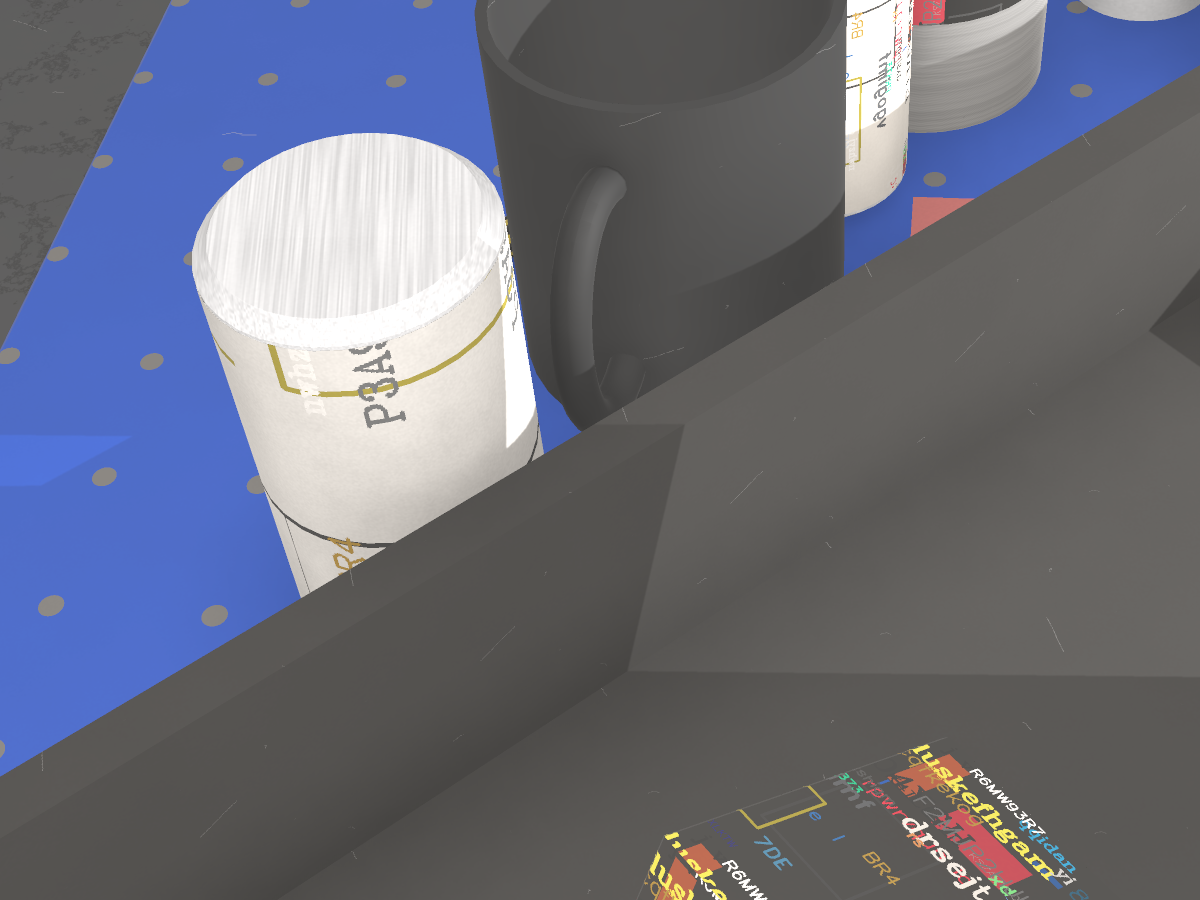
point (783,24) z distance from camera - 19.4 inches
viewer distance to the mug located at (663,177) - 17.2 inches
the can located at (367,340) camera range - 14.6 inches
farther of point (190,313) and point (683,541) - point (190,313)
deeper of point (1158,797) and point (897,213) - point (897,213)
